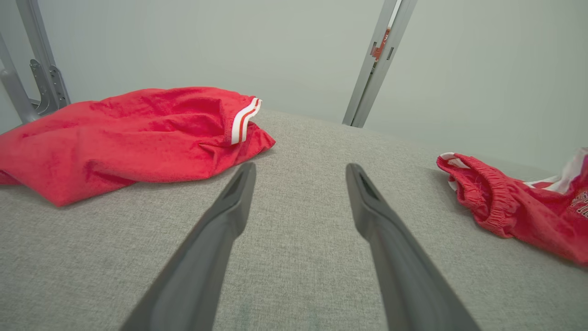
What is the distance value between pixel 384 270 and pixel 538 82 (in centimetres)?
95.8

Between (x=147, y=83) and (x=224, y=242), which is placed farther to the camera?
(x=147, y=83)

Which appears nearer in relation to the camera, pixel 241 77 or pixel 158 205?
pixel 158 205

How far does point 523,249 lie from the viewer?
24.6 centimetres

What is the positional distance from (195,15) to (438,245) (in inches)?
29.08

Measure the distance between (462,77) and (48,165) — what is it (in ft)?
2.930

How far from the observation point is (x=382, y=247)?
0.068 metres

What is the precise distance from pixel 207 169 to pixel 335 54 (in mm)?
550

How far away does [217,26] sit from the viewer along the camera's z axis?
61.4 centimetres

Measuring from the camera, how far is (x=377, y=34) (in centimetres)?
60.5

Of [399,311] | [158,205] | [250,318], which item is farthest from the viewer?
[158,205]

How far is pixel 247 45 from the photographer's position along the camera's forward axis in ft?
2.091

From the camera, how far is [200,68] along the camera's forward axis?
681 millimetres

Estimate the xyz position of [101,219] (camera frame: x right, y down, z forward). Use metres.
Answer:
(-0.164, 0.052, 0.184)

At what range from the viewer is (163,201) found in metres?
0.208

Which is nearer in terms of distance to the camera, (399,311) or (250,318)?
(399,311)

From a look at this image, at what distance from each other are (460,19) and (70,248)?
0.856 meters

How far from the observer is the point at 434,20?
578 millimetres

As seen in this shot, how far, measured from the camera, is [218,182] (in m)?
0.239

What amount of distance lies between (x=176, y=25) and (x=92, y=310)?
703mm

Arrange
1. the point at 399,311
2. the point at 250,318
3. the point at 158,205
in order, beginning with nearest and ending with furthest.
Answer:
the point at 399,311
the point at 250,318
the point at 158,205

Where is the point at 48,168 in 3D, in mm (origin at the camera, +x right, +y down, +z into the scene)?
(-213, 9, 184)

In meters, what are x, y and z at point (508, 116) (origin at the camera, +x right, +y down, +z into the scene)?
(0.705, -0.137, 0.708)
